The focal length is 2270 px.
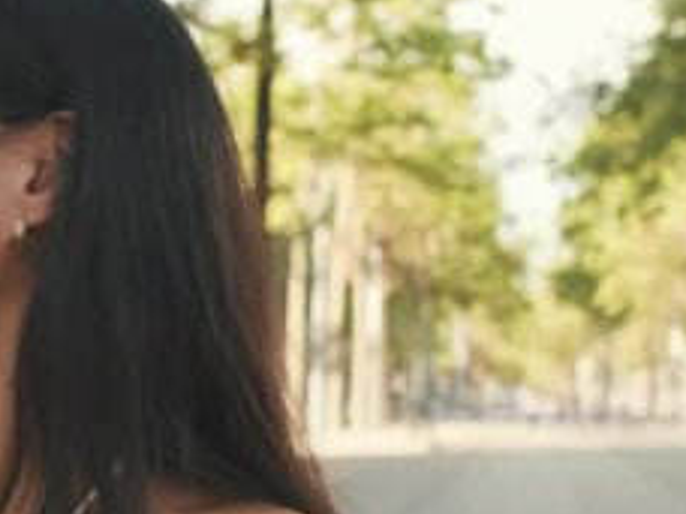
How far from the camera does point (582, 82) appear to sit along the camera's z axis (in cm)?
3383

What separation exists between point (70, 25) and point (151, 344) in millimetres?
217

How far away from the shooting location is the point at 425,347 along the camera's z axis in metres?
73.6

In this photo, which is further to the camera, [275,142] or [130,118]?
[275,142]

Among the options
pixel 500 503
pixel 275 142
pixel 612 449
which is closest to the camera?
pixel 500 503

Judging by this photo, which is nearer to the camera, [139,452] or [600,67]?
[139,452]

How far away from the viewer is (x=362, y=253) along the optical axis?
6552cm

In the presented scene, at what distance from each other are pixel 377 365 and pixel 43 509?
229ft

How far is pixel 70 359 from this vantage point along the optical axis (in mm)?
1461

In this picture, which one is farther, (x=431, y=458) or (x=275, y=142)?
(x=431, y=458)

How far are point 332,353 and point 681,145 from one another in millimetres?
18951

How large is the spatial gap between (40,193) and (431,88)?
37.9 meters

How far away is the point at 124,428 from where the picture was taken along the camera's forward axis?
4.79ft

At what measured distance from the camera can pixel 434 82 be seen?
119 ft

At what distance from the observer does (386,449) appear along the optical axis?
169 feet

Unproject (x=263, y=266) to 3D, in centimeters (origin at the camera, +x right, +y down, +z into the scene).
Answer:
(-6, 1, 159)

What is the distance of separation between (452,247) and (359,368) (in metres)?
14.3

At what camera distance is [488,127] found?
177 ft

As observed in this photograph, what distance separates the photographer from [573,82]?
33.7 m

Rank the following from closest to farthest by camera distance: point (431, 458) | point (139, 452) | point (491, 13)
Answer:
1. point (139, 452)
2. point (491, 13)
3. point (431, 458)

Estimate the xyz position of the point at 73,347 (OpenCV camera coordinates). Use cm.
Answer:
(-17, 6, 146)

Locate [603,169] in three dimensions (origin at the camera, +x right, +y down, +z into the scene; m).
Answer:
(4.14, -1.38, 36.16)

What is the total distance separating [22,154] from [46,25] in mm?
89
